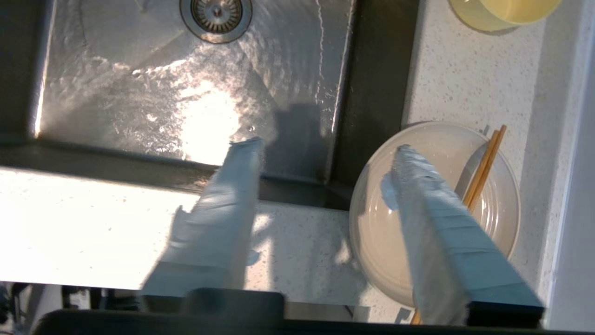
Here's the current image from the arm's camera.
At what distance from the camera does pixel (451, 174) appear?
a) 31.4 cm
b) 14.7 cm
a)
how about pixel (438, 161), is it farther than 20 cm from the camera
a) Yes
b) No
a)
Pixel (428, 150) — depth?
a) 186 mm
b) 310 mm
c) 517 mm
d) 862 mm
b)
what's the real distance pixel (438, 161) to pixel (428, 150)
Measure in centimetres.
1.7 cm
